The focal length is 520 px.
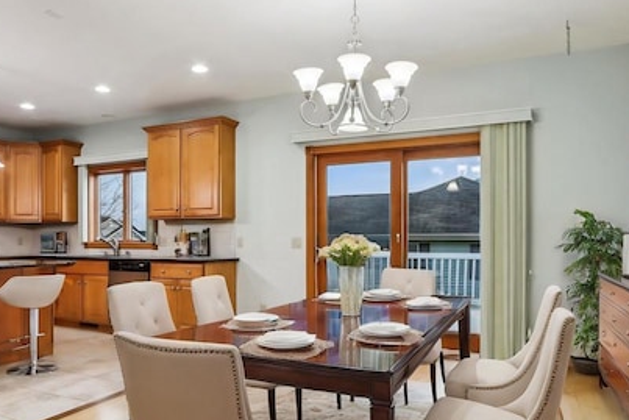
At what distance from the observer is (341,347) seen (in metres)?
1.89

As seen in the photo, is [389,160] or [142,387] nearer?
[142,387]

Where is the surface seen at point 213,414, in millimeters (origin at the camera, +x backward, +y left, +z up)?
(-1198, 243, -488)

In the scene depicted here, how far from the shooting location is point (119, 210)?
6672mm

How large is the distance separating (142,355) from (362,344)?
940 mm

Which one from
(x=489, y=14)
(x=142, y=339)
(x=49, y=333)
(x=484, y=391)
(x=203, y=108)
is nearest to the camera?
(x=142, y=339)

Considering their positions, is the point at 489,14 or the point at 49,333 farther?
the point at 49,333

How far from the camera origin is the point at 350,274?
2.57 meters

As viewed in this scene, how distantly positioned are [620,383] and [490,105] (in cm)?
257

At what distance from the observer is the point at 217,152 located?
5477 millimetres

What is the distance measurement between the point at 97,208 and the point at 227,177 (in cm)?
235

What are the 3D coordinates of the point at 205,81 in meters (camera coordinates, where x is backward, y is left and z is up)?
(-5.04, 1.07, 1.23)

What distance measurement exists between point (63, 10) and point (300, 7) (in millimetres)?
1572

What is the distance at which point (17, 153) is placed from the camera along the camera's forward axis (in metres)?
6.59

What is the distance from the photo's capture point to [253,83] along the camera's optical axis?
5112mm

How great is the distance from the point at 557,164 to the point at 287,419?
3.06 metres

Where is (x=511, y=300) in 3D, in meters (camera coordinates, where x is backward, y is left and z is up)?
(-4.49, -1.65, -0.77)

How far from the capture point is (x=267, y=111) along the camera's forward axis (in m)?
5.60

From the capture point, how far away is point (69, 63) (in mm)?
4430

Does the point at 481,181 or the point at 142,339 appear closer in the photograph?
the point at 142,339

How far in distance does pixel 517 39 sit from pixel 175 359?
3.90 m

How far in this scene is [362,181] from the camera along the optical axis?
17.6ft

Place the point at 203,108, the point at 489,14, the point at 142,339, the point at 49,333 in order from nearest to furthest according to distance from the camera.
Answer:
1. the point at 142,339
2. the point at 489,14
3. the point at 49,333
4. the point at 203,108
